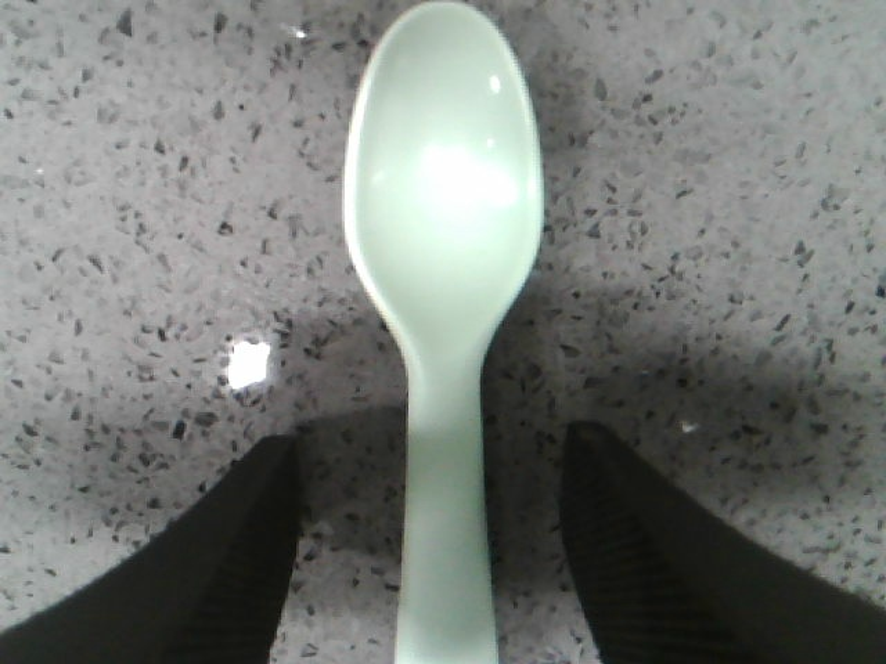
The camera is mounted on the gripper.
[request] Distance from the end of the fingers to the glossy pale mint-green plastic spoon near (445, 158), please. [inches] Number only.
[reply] 2.2
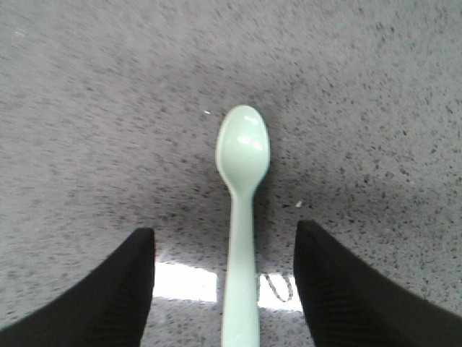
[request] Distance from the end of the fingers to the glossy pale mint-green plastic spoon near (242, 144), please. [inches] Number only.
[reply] 4.6
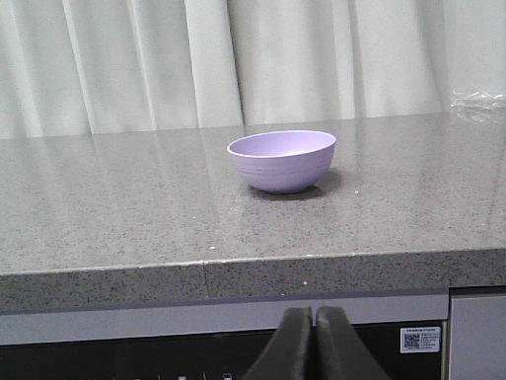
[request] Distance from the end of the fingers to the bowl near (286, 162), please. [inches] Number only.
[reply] 17.0
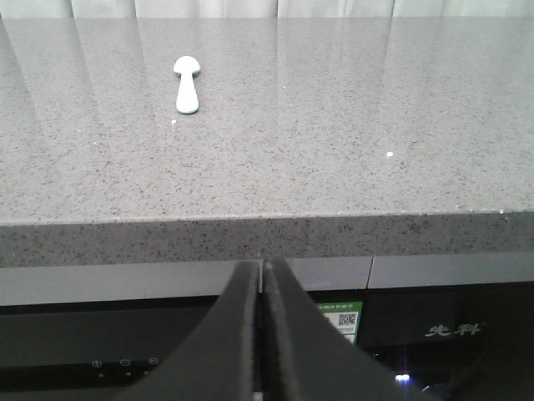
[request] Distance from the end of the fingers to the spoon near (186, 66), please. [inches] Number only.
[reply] 17.0
